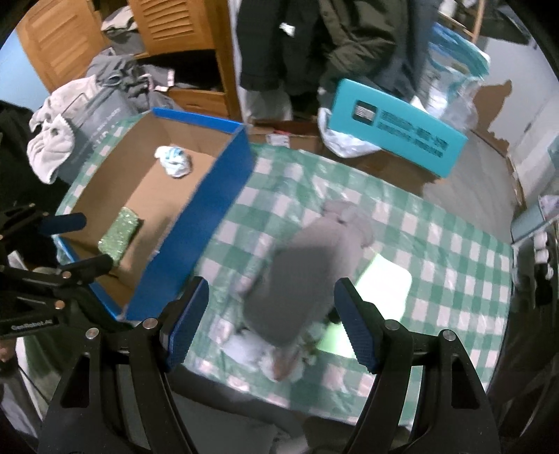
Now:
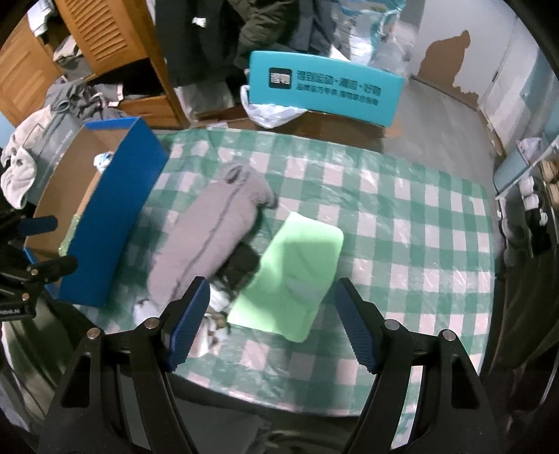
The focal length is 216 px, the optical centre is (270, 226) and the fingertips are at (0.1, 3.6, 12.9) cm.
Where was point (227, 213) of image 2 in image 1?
[339, 252]
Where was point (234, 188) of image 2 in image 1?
[345, 229]
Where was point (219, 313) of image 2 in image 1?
[315, 341]
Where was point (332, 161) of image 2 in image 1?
[410, 211]
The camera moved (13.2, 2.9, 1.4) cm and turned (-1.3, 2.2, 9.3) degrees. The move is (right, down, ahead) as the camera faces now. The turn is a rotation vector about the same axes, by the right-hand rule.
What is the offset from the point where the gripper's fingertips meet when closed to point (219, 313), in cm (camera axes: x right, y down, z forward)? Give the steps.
Match in image 1: (315, 341)
Lens distortion: too large to triangulate
Depth by eye: about 25.8 cm
Right of the camera: about -6.6 cm
Down from the camera: about 11.3 cm
Offset = (right, down, depth) - fingertips = (-6.6, 11.3, 25.8) - (0.1, 3.6, 12.9) = (-6.7, 7.7, 12.9) cm
Between the fingers? no
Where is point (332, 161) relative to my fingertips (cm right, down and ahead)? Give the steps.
Match in image 1: (410, 211)
Lens distortion: too large to triangulate
Depth by eye: about 32.1 cm
Right of the camera: about 9.8 cm
Down from the camera: about -10.3 cm
Offset = (right, down, depth) - fingertips = (9.8, -10.3, 32.1) - (0.1, 3.6, 12.9) = (9.7, -13.9, 19.2) cm
Between the fingers? no
